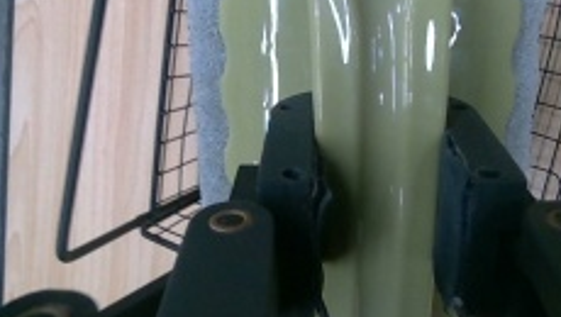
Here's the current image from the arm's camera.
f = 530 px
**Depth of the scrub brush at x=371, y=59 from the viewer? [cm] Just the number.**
8.6

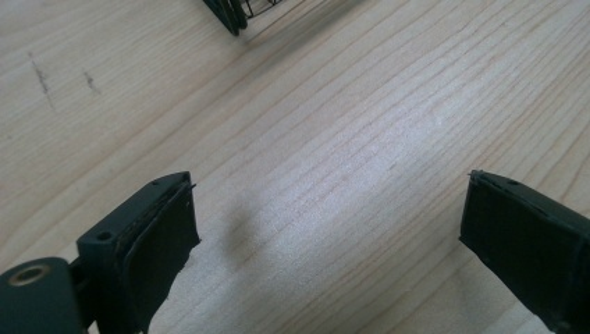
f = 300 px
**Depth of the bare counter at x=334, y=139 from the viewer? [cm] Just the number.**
12.3

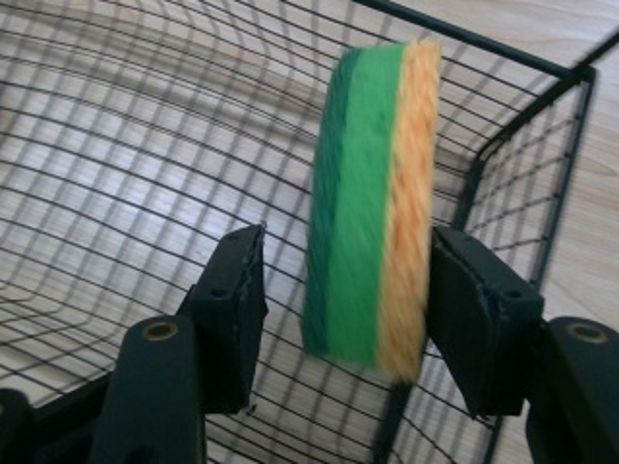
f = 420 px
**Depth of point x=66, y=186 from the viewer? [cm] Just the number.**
19.2

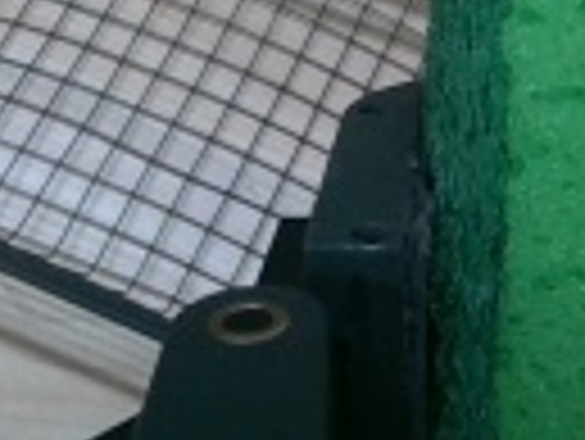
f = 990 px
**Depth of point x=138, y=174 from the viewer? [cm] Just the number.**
32.2

